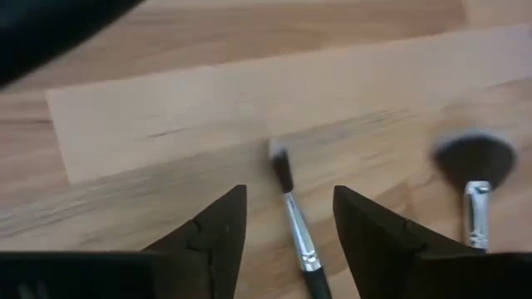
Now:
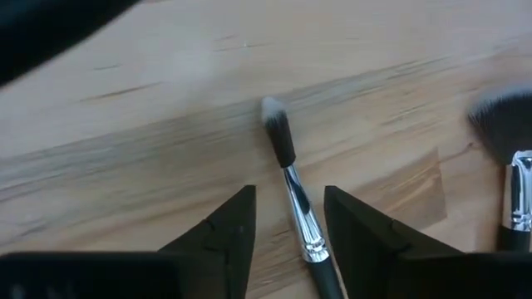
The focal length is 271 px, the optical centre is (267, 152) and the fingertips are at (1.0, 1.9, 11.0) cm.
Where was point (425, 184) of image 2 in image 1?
[400, 207]
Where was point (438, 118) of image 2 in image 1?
[407, 154]
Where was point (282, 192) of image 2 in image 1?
[282, 214]
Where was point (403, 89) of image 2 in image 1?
[379, 131]
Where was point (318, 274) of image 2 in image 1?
[312, 282]
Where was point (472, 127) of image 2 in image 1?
[434, 162]
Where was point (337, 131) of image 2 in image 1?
[326, 165]
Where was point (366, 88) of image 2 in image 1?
[349, 131]
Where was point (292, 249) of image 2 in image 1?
[290, 261]
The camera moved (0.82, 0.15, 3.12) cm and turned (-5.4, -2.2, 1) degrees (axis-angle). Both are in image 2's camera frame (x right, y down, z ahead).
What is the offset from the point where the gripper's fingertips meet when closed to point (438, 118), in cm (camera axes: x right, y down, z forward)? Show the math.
In image 1: (407, 154)
Lens distortion: small
With the camera's turn undone = (407, 154) rotated by (5.4, 2.2, -1) degrees = (421, 126)
Shift in x = 421 − 438 = -17 px
Pixels from centre = 421 − 267 = 154 px
Depth = (focal length × move right − pixels from centre × move ahead) ÷ shift = (271 × 0.82 − 154 × 3.12) ÷ (-17) = (222.22 − 480.48) ÷ (-17) = -258.26 ÷ (-17) = 15.2 cm
Right of the camera = (x − centre x) × depth ÷ focal length = (438 − 267) × 15.2 ÷ 271 = 9.6 cm
Down from the camera = (y − centre y) × depth ÷ focal length = (118 − 152) × 15.2 ÷ 271 = -1.9 cm
From the fingertips = (right, down, depth) − fingertips = (9.6, -1.9, 15.2) − (1.0, 1.9, 11.0) = (8.6, -3.8, 4.2) cm
If I closed now, would that point be between the fingertips? no
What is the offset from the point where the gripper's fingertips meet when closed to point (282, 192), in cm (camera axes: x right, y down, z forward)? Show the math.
In image 1: (282, 214)
Lens distortion: small
With the camera's turn undone = (282, 214) rotated by (5.4, 2.2, -1) degrees = (293, 187)
Shift in x = 293 − 282 = 11 px
Pixels from centre = 293 − 267 = 26 px
Depth = (focal length × move right − pixels from centre × move ahead) ÷ shift = (271 × 0.82 − 26 × 3.12) ÷ 11 = (222.22 − 81.12) ÷ 11 = 141.1 ÷ 11 = 12.8 cm
Right of the camera = (x − centre x) × depth ÷ focal length = (282 − 267) × 12.8 ÷ 271 = 0.7 cm
Down from the camera = (y − centre y) × depth ÷ focal length = (192 − 152) × 12.8 ÷ 271 = 1.9 cm
From the fingertips = (right, down, depth) − fingertips = (0.7, 1.9, 12.8) − (1.0, 1.9, 11.0) = (-0.3, 0.0, 1.8) cm
If I closed now, would that point be between the fingertips? no
